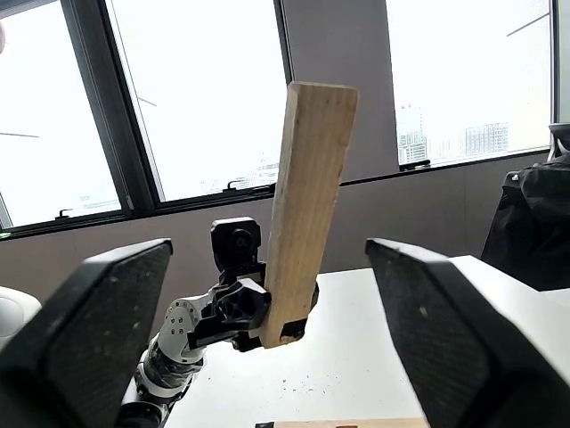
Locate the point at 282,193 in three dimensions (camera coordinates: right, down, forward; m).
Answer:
(0.004, -0.020, 0.143)

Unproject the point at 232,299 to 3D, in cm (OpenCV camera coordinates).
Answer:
(-3.1, 4.9, 19.3)

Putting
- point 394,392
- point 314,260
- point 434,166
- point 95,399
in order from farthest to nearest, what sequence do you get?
point 434,166 → point 394,392 → point 314,260 → point 95,399

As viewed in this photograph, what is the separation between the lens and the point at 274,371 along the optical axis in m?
0.517

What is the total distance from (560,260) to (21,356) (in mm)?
1147

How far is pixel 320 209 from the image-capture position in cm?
14.8

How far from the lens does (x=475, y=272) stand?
721 millimetres

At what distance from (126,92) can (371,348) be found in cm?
169.1

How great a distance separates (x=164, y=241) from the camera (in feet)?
0.321

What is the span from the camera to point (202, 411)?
45.9 centimetres

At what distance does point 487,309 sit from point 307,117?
101 mm

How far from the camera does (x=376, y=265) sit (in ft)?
0.321

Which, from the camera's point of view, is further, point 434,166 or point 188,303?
point 434,166

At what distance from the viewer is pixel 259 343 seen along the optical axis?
0.192m

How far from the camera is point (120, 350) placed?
0.238 ft

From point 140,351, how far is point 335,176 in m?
0.114

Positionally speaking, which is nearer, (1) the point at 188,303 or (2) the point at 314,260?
(2) the point at 314,260

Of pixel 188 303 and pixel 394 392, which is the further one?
pixel 394 392

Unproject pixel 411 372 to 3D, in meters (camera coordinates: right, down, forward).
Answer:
(0.039, 0.040, 0.077)

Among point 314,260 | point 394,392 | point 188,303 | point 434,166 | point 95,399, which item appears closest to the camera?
point 95,399

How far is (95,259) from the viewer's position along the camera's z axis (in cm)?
7.4

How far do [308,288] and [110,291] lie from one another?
0.122 meters
